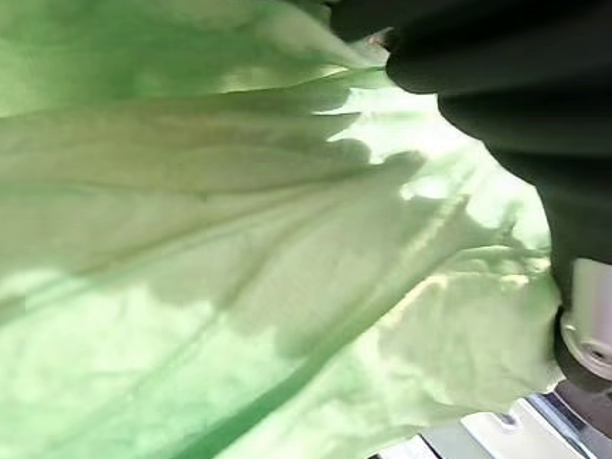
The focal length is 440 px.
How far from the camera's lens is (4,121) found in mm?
76

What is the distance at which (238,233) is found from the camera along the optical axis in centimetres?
8.0

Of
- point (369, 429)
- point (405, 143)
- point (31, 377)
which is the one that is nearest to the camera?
point (31, 377)

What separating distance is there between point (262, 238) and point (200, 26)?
0.04 meters

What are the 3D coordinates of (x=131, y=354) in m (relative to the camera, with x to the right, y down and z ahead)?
(-0.029, 0.021, 0.070)

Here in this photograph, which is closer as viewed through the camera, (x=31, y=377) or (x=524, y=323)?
(x=31, y=377)

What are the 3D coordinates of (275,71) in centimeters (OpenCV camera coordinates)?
(-0.7, -3.3, 9.6)

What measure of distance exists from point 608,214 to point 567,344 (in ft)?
0.12

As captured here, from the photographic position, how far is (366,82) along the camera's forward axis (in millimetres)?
104

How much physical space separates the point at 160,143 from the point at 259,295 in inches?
1.36

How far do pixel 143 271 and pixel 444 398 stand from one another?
64mm

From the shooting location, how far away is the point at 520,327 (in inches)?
3.64

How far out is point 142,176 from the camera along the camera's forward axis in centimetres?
8.0

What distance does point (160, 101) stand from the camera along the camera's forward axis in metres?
0.09

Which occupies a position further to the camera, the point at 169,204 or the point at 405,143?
the point at 405,143

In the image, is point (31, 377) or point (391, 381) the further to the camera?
point (391, 381)

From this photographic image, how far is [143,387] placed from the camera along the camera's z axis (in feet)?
0.23

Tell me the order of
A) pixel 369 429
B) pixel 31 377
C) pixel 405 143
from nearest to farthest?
pixel 31 377 < pixel 369 429 < pixel 405 143

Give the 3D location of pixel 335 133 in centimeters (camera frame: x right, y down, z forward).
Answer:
(0.6, -2.0, 9.8)

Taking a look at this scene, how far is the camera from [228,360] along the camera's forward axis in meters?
0.08

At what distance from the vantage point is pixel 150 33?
83 millimetres

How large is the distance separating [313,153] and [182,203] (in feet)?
0.10

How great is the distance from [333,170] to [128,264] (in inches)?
1.78
